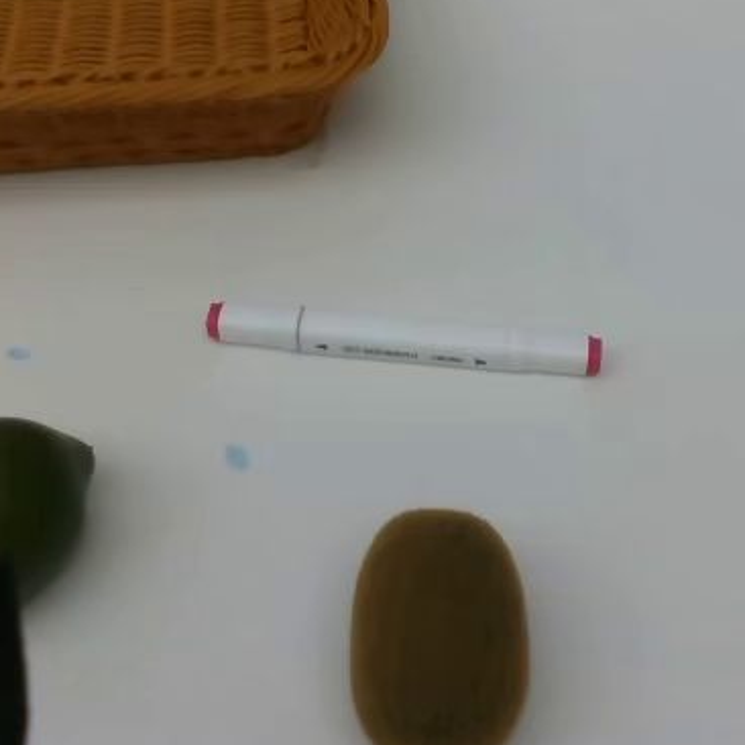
<question>Euclidean distance, fingertips → the kiwi seen at <440, 632> (mm)? Number only.</question>
<answer>248</answer>
<question>By how much, and which way, is the marker seen at <399, 340> off to the side of the gripper (mm)? Number only. Count right as positive.</question>
<answer>-5</answer>
<question>tcp to the marker seen at <399, 340> along the approach axis, how far
I need it in mm. Number only.</question>
<answer>333</answer>
